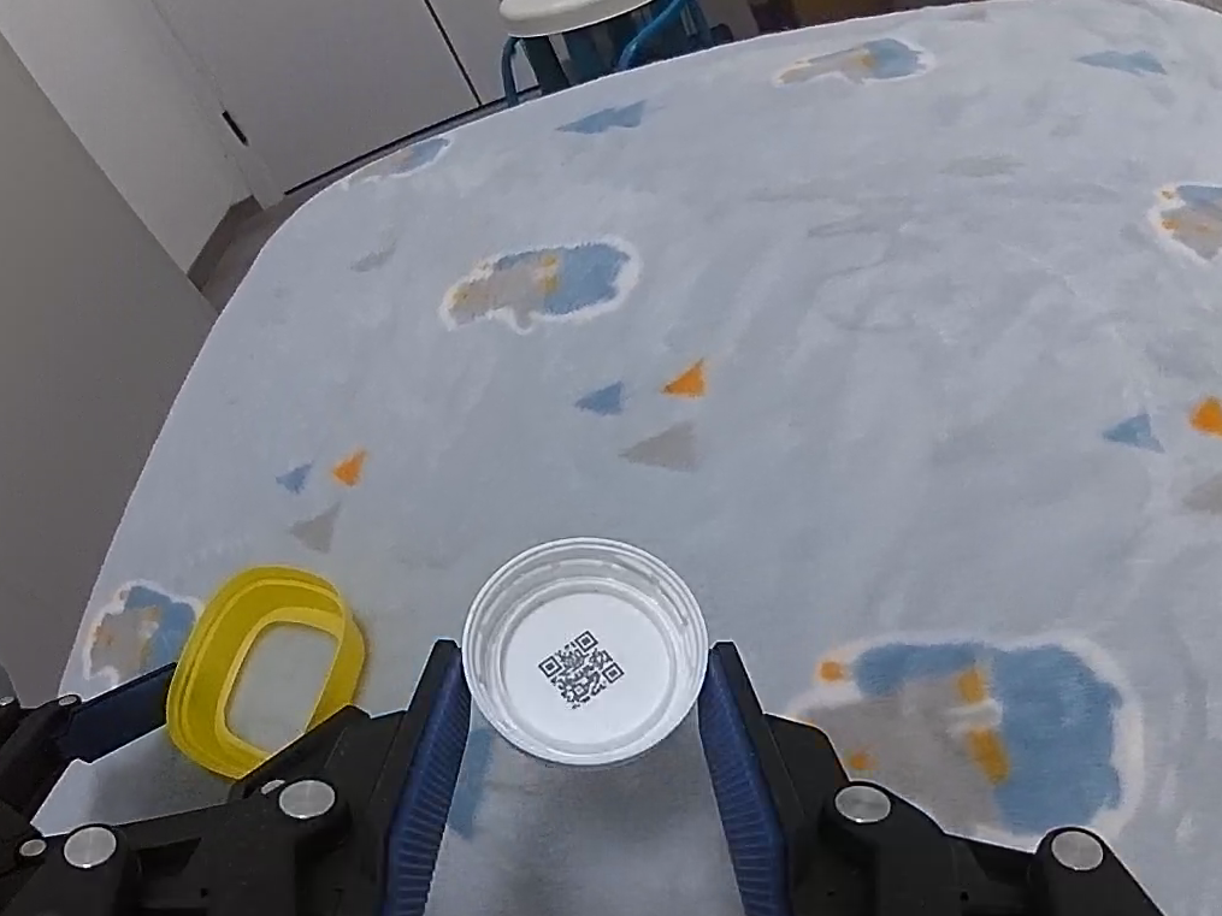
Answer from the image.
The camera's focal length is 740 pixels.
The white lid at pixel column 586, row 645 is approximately 4 centimetres in width.
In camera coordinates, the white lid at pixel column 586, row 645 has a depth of 12 centimetres.
